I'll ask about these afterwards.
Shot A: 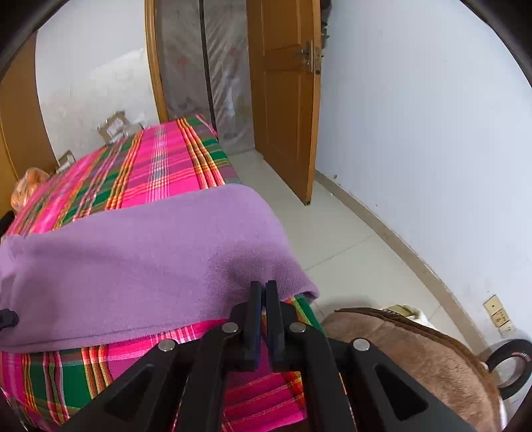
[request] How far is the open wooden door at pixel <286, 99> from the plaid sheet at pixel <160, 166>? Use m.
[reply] 1.091
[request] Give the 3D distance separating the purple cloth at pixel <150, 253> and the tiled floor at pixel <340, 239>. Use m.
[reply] 1.080
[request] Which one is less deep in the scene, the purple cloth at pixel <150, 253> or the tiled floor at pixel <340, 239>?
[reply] purple cloth
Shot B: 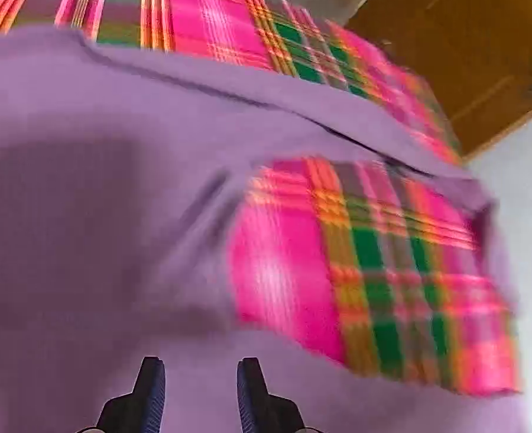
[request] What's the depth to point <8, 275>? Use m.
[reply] 0.136
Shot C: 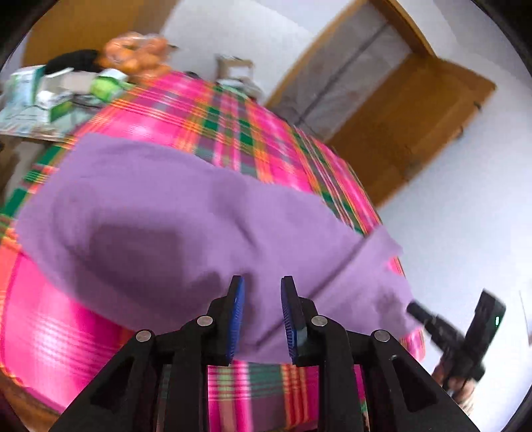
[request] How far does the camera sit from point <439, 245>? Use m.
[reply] 0.961
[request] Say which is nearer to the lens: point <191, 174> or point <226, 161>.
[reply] point <191, 174>
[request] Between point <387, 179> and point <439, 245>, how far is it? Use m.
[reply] 0.572
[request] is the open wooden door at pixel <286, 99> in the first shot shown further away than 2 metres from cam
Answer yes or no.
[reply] no
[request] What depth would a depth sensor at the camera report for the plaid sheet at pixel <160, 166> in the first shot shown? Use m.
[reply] 0.290
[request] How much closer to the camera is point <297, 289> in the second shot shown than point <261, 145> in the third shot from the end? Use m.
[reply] 1.548
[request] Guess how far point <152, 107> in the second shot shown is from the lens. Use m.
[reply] 0.214
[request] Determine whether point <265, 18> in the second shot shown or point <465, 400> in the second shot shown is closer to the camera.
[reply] point <465, 400> in the second shot shown
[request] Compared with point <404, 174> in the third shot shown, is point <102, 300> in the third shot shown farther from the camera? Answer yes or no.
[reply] no
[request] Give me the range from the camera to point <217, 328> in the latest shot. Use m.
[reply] 0.074
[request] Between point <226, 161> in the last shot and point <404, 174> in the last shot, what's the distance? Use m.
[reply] 1.240
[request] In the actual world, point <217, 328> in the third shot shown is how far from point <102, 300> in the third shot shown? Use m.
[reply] 0.100
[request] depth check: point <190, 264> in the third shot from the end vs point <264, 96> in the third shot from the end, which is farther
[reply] point <264, 96> in the third shot from the end
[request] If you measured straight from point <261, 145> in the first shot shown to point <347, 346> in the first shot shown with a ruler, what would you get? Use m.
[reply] 1.908
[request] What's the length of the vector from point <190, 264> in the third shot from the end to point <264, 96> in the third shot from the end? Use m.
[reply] 1.612
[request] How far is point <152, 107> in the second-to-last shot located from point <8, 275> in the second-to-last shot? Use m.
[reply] 0.131
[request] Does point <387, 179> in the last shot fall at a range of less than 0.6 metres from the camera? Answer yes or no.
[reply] no
